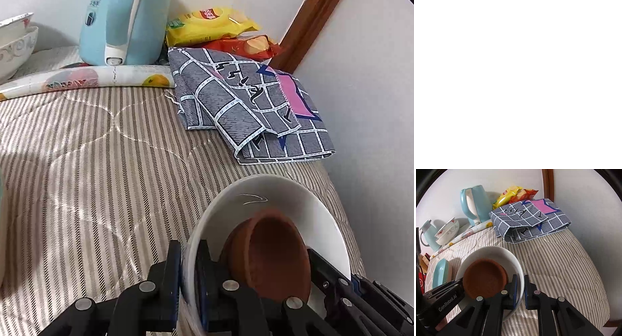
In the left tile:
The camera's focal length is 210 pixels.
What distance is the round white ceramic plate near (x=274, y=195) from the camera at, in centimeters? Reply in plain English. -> The estimated depth of the round white ceramic plate near (x=274, y=195) from the camera is 13.7 cm.
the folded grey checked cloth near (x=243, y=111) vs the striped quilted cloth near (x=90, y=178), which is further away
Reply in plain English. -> Between the folded grey checked cloth near (x=243, y=111) and the striped quilted cloth near (x=90, y=178), the object deeper in the scene is the folded grey checked cloth.
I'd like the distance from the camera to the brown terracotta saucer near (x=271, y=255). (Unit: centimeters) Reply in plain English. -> The brown terracotta saucer near (x=271, y=255) sits 12.6 cm from the camera.
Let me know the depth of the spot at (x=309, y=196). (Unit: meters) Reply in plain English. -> The camera is separated from the spot at (x=309, y=196) by 0.135 m.
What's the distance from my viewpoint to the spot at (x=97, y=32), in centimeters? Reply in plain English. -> Seen from the camera, the spot at (x=97, y=32) lies at a depth of 22.0 cm.
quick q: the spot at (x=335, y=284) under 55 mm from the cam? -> no
